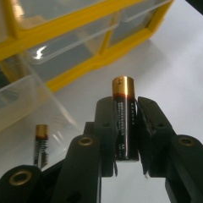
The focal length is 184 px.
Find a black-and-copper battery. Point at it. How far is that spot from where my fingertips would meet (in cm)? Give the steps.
Where the fingertips would meet: at (123, 113), depth ≈ 11.4 cm
Black-and-copper battery: at (124, 123), depth ≈ 9.1 cm
Ahead = object depth - fingertip depth = 9.1 - 11.4 = -2.3 cm
Right of the fingertips ≈ -0.1 cm
Down from the fingertips ≈ 0.3 cm
Total distance = sqrt(ahead^2 + right^2 + down^2) = sqrt((-2.3)^2 + (-0.1)^2 + 0.3^2) = 2.3 cm
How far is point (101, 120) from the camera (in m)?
0.079
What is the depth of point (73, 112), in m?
0.253
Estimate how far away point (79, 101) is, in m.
0.262
